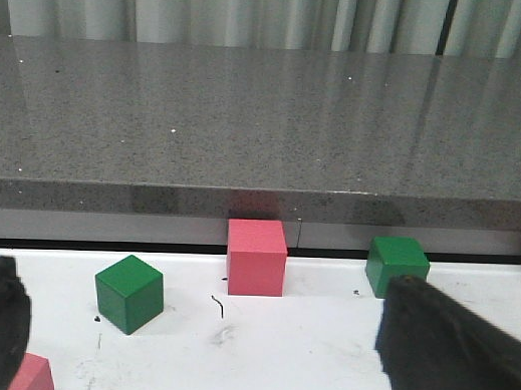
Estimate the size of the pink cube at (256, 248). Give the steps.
Real span ≈ 8.2 cm
Edge pixels: (255, 295), (258, 220)
Span in the image = √((258 - 255)² + (295 - 220)²) = 75 px
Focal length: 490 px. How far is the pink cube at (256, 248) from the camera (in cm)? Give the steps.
Depth = focal length · real span / span in the image = 490 · 8.2 / 75 = 53.6 cm
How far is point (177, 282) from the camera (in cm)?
55.1
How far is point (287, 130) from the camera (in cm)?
69.4
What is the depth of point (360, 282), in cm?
56.2
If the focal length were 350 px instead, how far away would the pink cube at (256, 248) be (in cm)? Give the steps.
Depth = focal length · real span / span in the image = 350 · 8.2 / 75 = 38.3 cm
